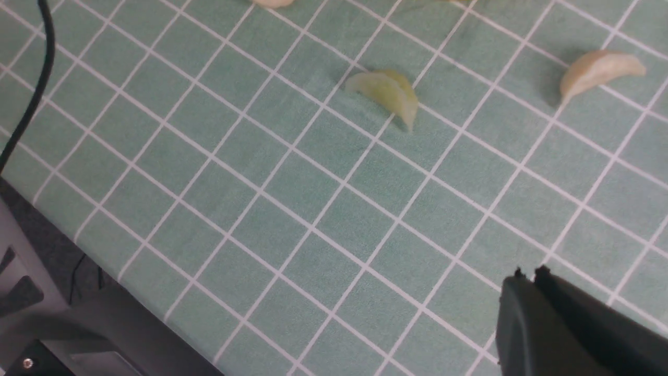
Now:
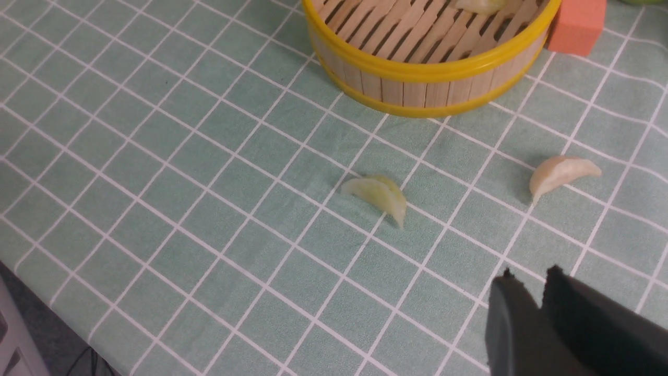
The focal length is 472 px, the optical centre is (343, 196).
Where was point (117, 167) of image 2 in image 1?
[96, 54]
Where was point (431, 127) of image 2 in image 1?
[454, 12]
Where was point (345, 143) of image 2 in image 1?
[352, 31]
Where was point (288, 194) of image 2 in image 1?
[286, 89]
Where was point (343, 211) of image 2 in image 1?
[346, 111]
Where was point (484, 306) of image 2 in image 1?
[494, 219]
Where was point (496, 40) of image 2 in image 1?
out of view
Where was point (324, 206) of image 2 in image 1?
[326, 104]
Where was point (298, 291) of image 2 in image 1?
[295, 197]
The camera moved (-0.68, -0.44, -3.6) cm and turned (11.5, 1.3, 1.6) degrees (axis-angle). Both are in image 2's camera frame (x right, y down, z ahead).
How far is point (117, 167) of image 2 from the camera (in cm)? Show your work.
In image 1: (96, 54)
Lens distortion: small
With the camera's turn undone = (96, 54) rotated by (-11.5, -1.3, -1.6) degrees = (89, 158)
Shift in x = 89 - 117 = -28 px
Pixels from centre = 89 - 343 = -254 px
Depth = (focal length * move right - pixels from centre * move ahead) / shift = (472 * (-0.68) - (-254) * (-3.6)) / (-28) = (-320.96 - 914.4) / (-28) = -1235.36 / (-28) = 44.1 cm
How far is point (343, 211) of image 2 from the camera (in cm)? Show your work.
In image 1: (346, 111)
Lens distortion: small
With the camera's turn undone = (346, 111) rotated by (-11.5, -1.3, -1.6) degrees = (334, 207)
Shift in x = 334 - 343 = -9 px, too small to triangulate
Depth ≈ 39.5 cm
